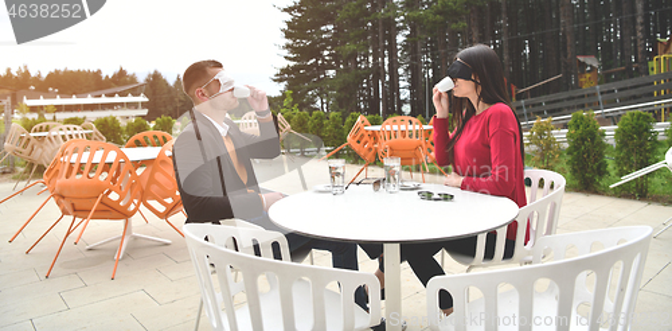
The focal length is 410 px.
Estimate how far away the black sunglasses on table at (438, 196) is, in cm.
157.2
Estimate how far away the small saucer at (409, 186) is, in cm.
185.9
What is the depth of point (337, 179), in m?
1.709
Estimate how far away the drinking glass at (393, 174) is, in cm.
176.1
